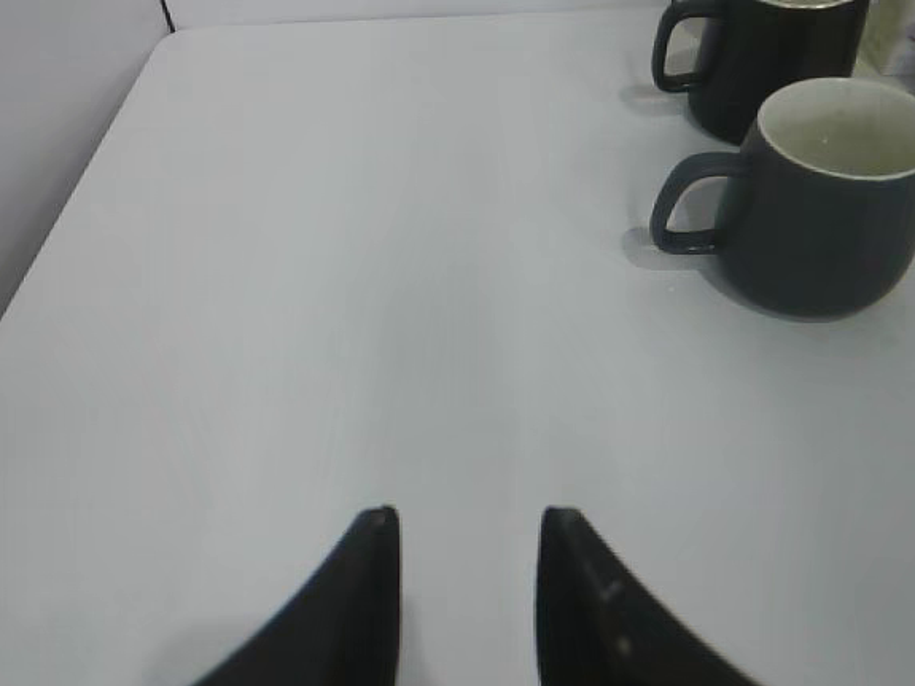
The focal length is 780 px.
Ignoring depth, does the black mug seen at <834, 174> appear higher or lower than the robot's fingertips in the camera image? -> higher
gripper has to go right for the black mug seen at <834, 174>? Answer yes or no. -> yes
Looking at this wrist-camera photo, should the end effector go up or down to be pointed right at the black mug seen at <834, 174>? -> up
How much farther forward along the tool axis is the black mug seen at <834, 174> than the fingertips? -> 23.1 centimeters
